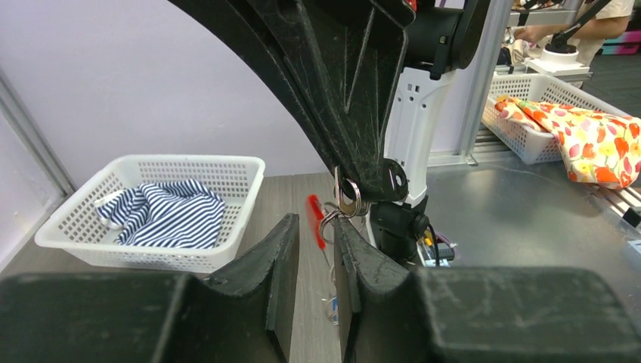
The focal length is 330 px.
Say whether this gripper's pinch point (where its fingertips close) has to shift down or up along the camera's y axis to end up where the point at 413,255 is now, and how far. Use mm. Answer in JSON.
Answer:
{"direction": "down", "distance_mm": 110}

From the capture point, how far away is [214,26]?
0.435ft

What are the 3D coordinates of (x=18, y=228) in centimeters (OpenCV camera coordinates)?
(-65.1, 9.6, 69.7)

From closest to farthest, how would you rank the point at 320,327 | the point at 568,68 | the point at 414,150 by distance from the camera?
the point at 414,150, the point at 320,327, the point at 568,68

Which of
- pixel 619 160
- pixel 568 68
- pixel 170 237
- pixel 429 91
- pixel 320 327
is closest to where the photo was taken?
pixel 429 91

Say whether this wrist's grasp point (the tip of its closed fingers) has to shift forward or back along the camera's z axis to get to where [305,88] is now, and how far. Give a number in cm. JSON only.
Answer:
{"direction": "back", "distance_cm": 2.0}

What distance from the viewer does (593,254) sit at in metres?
0.580

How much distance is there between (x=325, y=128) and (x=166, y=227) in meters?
0.572

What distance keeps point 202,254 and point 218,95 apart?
380 millimetres

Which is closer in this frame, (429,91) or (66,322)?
(66,322)

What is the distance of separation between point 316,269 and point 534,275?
22.34 inches

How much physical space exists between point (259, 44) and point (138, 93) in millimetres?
695

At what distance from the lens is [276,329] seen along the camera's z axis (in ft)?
0.233

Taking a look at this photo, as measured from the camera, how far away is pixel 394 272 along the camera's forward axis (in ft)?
0.264

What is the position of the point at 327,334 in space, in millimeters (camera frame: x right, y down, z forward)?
(11, 227, 488)

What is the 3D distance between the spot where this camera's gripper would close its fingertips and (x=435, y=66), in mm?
300

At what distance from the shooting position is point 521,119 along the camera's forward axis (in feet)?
2.382

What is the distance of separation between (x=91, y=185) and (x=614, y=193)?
3.583ft

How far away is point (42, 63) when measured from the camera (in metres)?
0.652

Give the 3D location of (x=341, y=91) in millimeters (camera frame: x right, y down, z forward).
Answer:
(9, -39, 137)

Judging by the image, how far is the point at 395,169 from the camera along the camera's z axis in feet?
0.538

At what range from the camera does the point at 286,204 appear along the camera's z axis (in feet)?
2.377

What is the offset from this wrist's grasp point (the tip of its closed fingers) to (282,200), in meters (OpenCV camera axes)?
(-0.083, 0.021, 0.588)

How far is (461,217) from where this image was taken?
66.8cm

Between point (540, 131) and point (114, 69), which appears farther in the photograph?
point (540, 131)

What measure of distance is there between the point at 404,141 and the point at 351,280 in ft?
1.266

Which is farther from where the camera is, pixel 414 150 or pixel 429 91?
pixel 414 150
